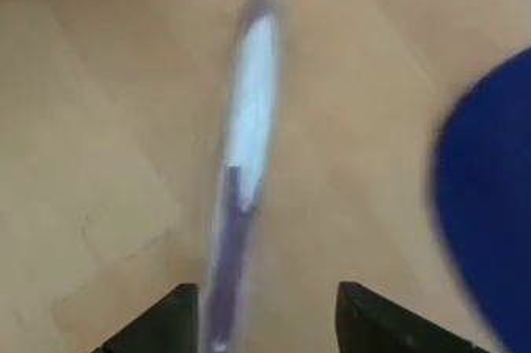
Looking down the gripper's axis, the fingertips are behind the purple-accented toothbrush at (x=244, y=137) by 0.052 m.
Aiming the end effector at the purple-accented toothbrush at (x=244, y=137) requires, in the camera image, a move up.
